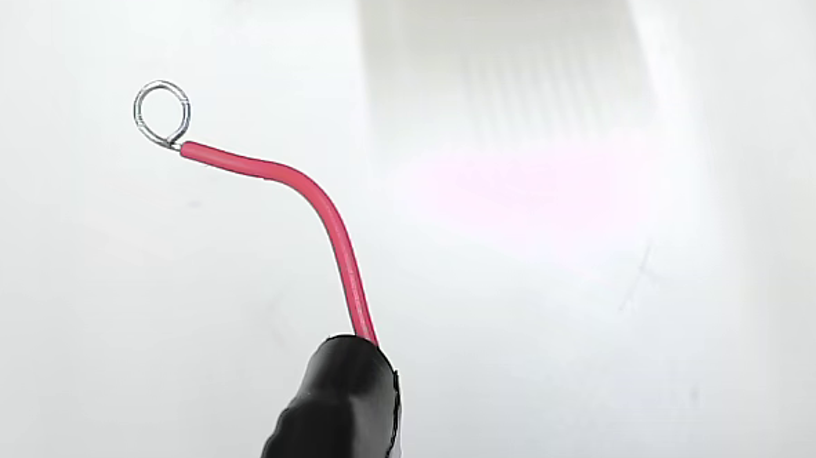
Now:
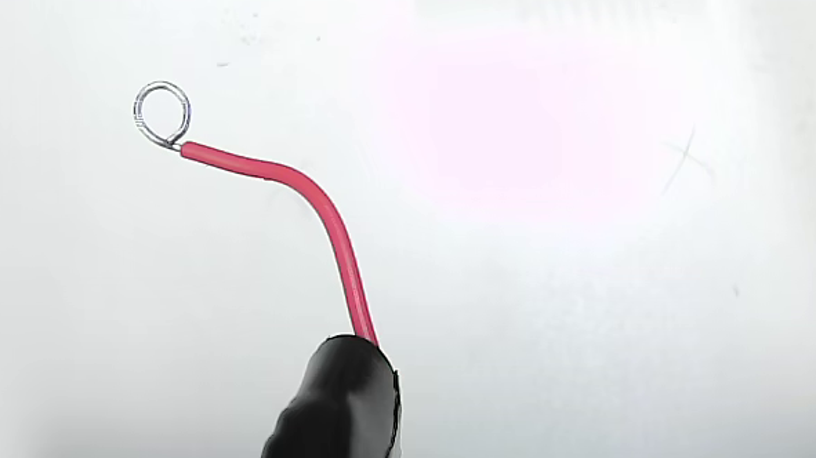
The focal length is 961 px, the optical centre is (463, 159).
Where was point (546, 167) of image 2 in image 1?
[504, 290]
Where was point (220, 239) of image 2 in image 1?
[200, 372]
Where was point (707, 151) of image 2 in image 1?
[661, 261]
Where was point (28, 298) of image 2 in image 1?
[27, 430]
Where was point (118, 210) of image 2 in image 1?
[103, 346]
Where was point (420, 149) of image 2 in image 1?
[383, 279]
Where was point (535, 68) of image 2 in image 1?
[490, 191]
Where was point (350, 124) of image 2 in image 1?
[315, 257]
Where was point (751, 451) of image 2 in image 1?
out of view
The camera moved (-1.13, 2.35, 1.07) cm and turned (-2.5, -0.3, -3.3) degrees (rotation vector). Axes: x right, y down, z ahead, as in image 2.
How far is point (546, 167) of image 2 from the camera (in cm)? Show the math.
In image 1: (504, 290)
Lens distortion: small
Without the rotation = (504, 290) rotated by (2.5, 0.3, 3.3) degrees = (502, 250)
Shift in y = 250 - 167 = 83 px
Pixels from centre = 250 - 159 = 91 px
Depth = (focal length * move down - pixels from centre * move ahead) / shift = (961 * 2.35 - 91 * 1.07) / 83 = (2258.35 - 97.37) / 83 = 2160.98 / 83 = 26.0 cm
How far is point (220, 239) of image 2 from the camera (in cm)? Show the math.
In image 1: (200, 372)
Lens distortion: too large to triangulate
Estimated depth ≈ 24.6 cm
